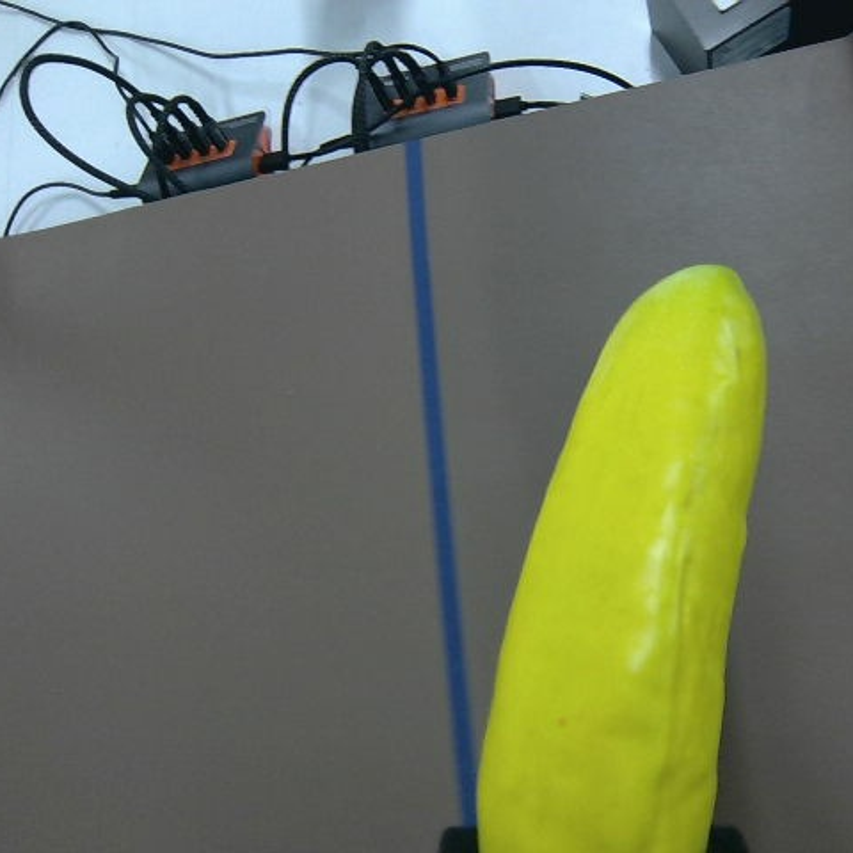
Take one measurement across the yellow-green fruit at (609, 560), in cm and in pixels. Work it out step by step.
Physical size ≈ 3.9 cm
Edge pixels: (528, 550), (736, 576)
Size in the image = sqrt((736 - 528)^2 + (576 - 550)^2) = 210 px
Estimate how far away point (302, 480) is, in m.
0.44
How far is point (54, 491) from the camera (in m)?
0.48
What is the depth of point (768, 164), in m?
0.41
